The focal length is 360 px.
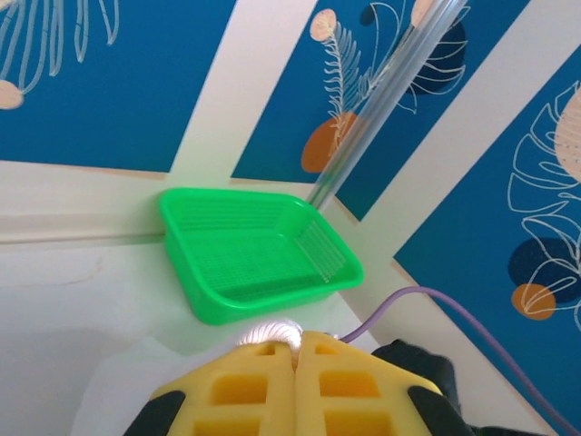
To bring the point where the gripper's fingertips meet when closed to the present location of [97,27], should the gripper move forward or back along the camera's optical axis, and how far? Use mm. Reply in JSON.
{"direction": "forward", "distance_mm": 307}

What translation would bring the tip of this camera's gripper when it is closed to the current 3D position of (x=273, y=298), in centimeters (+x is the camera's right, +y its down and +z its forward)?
(-2.8, 8.8, 45.0)

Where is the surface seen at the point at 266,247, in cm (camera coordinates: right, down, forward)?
(-5.4, 6.6, 78.8)

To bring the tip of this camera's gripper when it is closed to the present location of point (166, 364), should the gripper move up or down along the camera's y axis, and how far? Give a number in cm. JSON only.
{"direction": "down", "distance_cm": 16.2}

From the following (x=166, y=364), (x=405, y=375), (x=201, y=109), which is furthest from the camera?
(x=201, y=109)

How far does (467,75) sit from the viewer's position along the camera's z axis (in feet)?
2.166

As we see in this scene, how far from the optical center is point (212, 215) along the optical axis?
69.8cm

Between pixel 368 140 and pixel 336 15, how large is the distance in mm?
296

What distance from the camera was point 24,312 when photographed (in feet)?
1.438

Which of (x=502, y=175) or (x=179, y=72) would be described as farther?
(x=502, y=175)

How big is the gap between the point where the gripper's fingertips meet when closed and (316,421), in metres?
0.039

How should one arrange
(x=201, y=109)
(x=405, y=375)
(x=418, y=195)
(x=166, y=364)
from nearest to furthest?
1. (x=405, y=375)
2. (x=166, y=364)
3. (x=201, y=109)
4. (x=418, y=195)

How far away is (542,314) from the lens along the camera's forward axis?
0.584 m

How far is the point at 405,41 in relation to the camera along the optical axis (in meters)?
0.701

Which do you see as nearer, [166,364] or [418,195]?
[166,364]

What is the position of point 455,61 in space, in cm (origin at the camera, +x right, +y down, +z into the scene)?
(31.3, -29.7, 67.3)

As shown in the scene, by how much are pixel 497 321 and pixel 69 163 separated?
735 millimetres

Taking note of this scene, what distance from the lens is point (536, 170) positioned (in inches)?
23.27

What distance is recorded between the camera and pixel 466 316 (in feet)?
2.175

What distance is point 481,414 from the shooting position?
64.4 centimetres

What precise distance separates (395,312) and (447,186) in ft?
0.933

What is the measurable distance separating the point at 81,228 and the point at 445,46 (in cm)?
73.4

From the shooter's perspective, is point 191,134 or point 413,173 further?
point 413,173

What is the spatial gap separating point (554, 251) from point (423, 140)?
30.4 centimetres

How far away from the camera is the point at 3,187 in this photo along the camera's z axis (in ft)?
1.507

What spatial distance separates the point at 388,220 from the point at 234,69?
44.7 centimetres

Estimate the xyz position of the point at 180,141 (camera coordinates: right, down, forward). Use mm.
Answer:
(-176, -121, 567)
